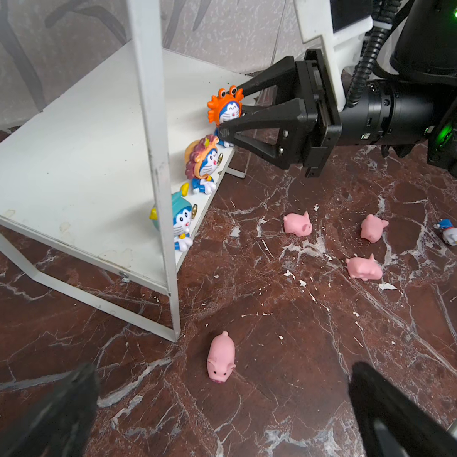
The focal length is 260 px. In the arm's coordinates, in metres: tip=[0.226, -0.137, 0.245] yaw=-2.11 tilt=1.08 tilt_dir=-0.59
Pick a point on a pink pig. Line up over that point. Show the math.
Pink pig: pixel (221, 356)
Where the gripper would land: (198, 410)
Offset right in the picture ≈ 0.024 m
Offset up in the picture ≈ 0.047 m
Picture right, in the arm's axes = (cos(yaw), sin(yaw)) = (cos(-2.11), sin(-2.11)) = (-0.513, -0.858)
Picture up, in the arm's axes = (-sin(yaw), cos(yaw)) = (0.858, -0.513)
Move = offset right × picture right + offset up × picture up = 0.024 × (-0.513, -0.858) + 0.047 × (0.858, -0.513) = (0.028, -0.045) m
New position = tip + move = (0.226, -0.137) + (0.028, -0.045) = (0.254, -0.182) m
Length of the move = √(0.028² + (-0.045)²) = 0.053 m
Already lined up (within 0.02 m)? 0.053 ≥ 0.02, so no
